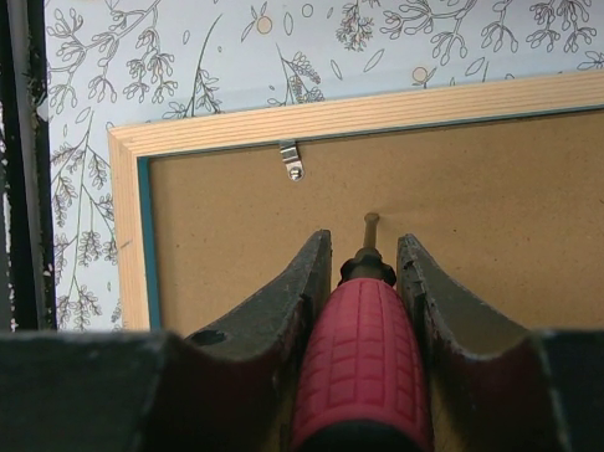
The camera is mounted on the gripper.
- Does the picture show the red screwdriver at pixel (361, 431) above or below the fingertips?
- The red screwdriver at pixel (361, 431) appears below the fingertips in the picture.
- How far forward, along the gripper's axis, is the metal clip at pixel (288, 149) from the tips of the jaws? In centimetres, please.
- 7.6 centimetres from the fingertips.
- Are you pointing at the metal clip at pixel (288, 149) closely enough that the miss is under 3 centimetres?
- No
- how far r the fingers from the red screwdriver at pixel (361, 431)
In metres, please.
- approx 0.078 metres
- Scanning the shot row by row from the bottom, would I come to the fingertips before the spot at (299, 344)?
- No.
